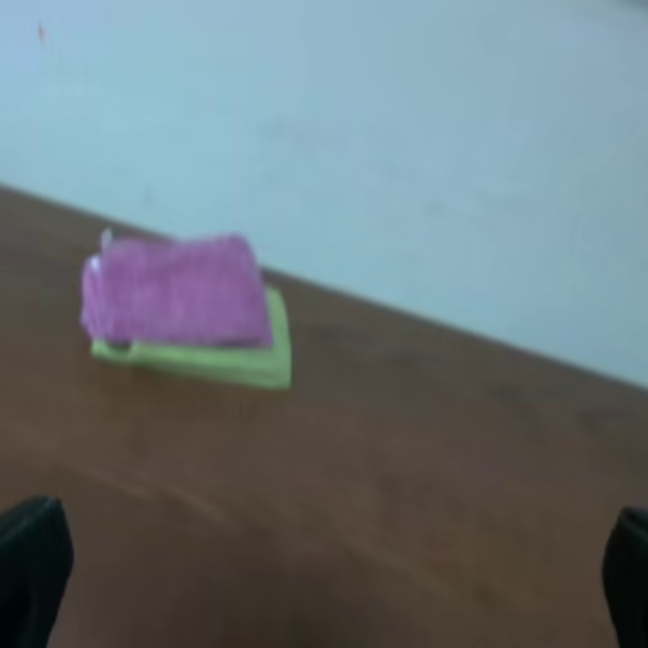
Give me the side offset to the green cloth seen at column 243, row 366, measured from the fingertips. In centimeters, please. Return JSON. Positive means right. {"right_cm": -7.7}
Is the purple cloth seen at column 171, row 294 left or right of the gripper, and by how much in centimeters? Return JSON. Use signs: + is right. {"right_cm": -14.1}
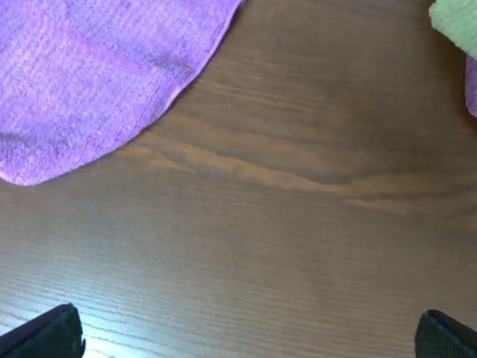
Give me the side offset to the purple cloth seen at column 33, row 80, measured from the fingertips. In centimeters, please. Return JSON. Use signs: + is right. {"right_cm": -19.5}
